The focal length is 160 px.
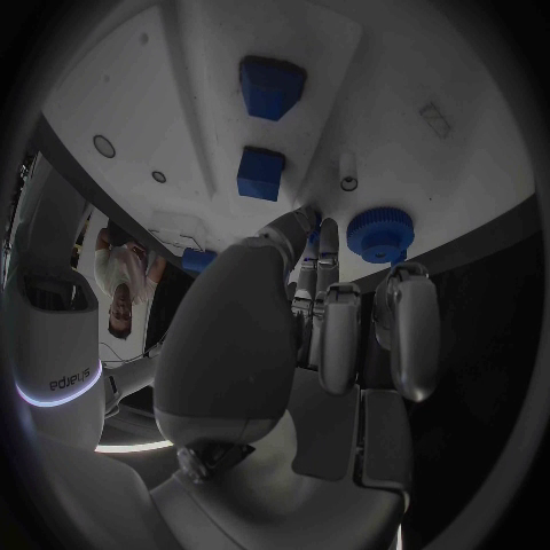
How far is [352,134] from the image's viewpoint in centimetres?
6.0

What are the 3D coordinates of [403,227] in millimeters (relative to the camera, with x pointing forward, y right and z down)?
(92, 94, -29)

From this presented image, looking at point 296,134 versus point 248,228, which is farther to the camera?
point 248,228

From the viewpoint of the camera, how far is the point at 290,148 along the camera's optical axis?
0.219 feet

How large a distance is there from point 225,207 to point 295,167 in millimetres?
86

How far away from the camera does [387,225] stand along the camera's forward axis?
0.095m

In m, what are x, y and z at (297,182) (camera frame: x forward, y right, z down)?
(0.087, 0.012, -0.045)

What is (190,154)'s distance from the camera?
0.074m

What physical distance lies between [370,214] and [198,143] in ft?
0.401

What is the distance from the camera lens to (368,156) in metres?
0.067

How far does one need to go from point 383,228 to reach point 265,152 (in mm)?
93

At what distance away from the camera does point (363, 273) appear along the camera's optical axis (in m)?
0.229

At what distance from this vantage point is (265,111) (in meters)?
0.038

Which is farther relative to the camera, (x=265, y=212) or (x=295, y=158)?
(x=265, y=212)

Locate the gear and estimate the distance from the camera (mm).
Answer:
(379, 233), 104 mm

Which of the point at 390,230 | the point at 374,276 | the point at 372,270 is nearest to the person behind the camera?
the point at 390,230

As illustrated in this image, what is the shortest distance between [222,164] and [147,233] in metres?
0.286

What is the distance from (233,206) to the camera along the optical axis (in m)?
0.119
